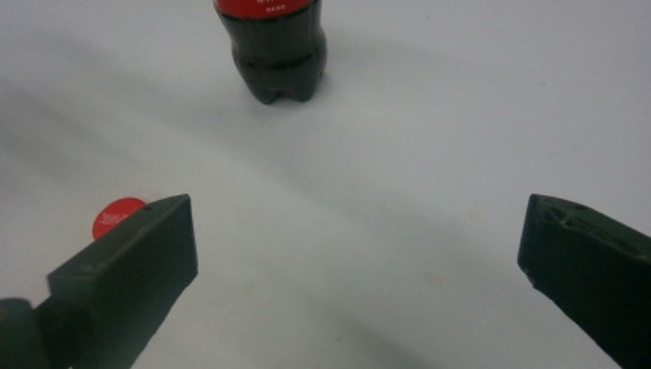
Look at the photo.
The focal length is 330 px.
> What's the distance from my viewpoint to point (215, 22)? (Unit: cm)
31.1
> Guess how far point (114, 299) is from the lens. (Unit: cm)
6.0
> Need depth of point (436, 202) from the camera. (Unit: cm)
18.5
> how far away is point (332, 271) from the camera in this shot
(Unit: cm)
16.7
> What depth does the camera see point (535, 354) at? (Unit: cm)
14.0
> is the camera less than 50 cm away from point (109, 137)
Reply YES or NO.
YES
